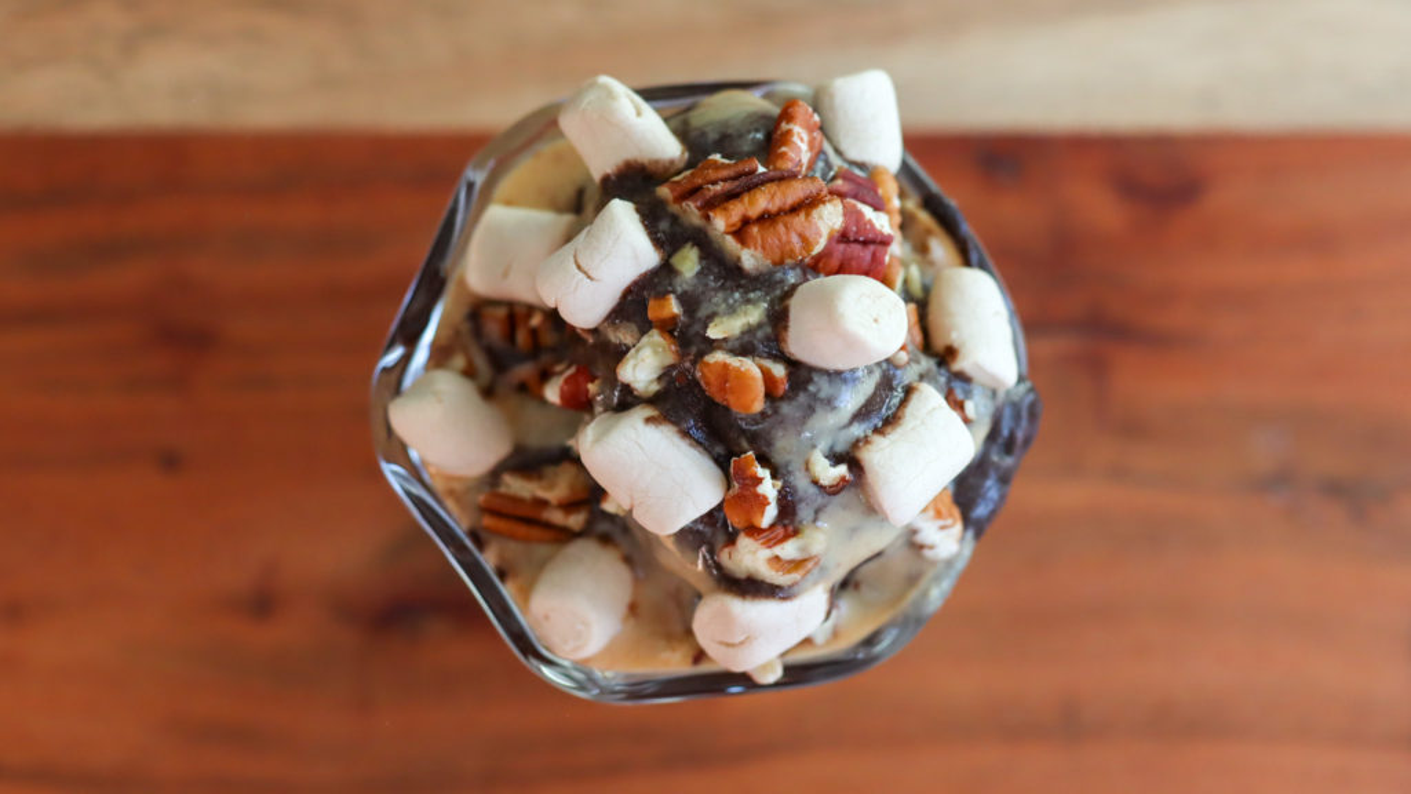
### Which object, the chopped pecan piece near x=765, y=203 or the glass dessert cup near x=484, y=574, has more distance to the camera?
glass dessert cup

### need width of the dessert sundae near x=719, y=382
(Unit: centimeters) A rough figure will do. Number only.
8

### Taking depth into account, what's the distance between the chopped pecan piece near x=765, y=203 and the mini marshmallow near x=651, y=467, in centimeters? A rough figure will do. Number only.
4

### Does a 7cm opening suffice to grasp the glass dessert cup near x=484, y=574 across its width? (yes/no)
no

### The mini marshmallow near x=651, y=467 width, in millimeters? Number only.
11

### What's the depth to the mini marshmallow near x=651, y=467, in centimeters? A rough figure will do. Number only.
18

